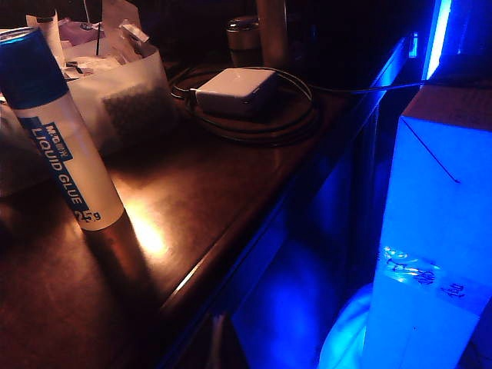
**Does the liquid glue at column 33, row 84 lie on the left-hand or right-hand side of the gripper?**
Left.

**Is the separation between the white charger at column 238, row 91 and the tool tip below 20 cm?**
No.

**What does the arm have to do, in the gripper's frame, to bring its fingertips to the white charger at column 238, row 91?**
Left 1.2 cm, down 4.0 cm, forward 33.9 cm.

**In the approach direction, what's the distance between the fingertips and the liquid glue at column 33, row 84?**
Approximately 15.0 cm.

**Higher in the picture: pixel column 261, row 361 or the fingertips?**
The fingertips.

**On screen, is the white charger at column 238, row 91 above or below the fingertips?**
Above.

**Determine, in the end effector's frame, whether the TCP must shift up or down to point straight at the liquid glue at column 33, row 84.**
Up.

